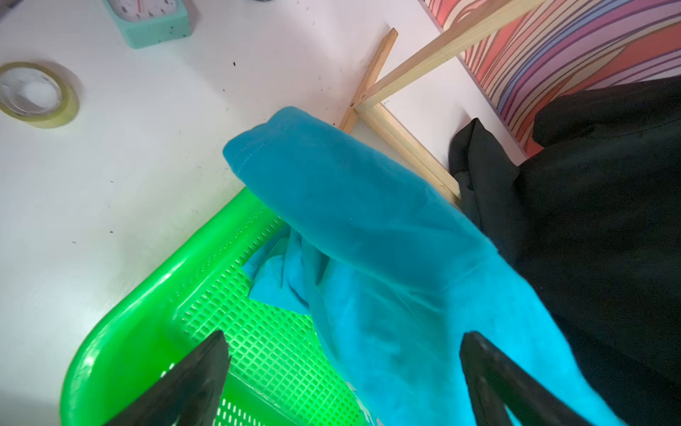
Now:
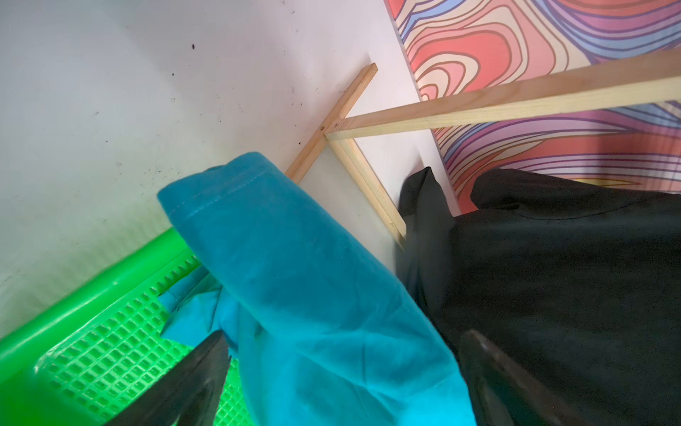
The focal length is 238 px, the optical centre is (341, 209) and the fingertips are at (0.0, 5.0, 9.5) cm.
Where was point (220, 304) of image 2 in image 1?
[286, 264]
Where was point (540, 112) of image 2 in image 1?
out of view
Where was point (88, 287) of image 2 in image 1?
[188, 244]
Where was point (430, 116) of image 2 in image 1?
[445, 46]
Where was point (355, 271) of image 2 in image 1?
[379, 180]
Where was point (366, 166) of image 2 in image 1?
[401, 129]
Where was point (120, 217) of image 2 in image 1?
[206, 208]
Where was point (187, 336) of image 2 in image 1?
[267, 295]
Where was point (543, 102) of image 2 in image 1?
out of view
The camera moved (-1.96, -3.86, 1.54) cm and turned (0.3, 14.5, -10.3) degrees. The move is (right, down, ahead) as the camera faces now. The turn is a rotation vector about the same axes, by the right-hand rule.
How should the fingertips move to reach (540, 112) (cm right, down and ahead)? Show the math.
Match in image 1: out of view, so can't triangulate
Depth ≈ 15.0 cm
Right of the camera ≈ 12.5 cm
Down from the camera ≈ -5.7 cm
From the fingertips = (right, down, depth) − fingertips = (12.5, -5.7, 15.0) − (0.0, 5.0, 9.5) = (12.5, -10.7, 5.5) cm
Between the fingers? no
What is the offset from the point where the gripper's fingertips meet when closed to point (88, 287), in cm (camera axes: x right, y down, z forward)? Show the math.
Match in image 1: (188, 244)
Lens distortion: small
Corrected for the turn = (188, 244) rotated by (-0.3, -14.5, 10.3) degrees = (78, 213)
Shift in y = 213 − 287 = -74 px
Pixels from centre = 213 − 209 = 4 px
Depth = (focal length × move down − pixels from centre × move ahead) / shift = (238 × (-3.86) − 4 × 1.54) / (-74) = (-918.68 − 6.16) / (-74) = -924.84 / (-74) = 12.5 cm
Right of the camera ≈ -13.3 cm
Down from the camera ≈ 3.8 cm
From the fingertips = (right, down, depth) − fingertips = (-13.3, 3.8, 12.5) − (0.0, 5.0, 9.5) = (-13.3, -1.2, 3.0) cm
Between the fingers? no
